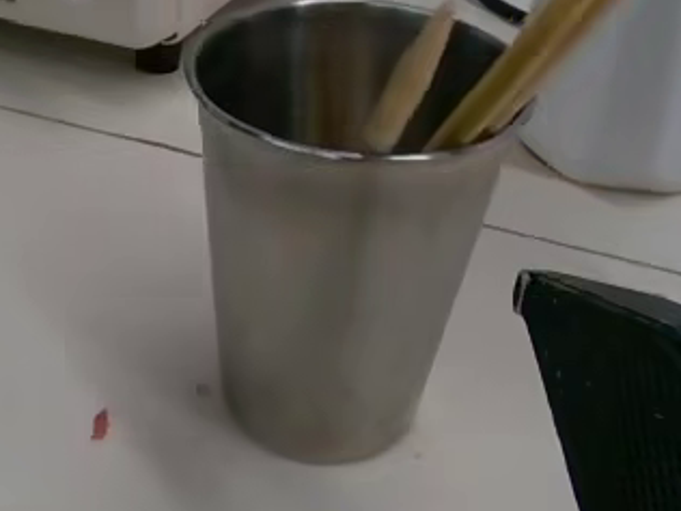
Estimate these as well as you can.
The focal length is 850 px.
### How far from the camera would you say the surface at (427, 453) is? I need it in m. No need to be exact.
It's 0.20 meters away.

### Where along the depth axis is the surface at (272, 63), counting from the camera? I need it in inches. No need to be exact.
I'd estimate 7 inches.

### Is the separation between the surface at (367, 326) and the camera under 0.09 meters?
no

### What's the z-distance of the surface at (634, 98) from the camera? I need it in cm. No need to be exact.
Estimated at 28 centimeters.

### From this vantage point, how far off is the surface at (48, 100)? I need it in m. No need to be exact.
Somewhere near 0.32 meters.

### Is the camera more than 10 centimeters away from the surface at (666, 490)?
no

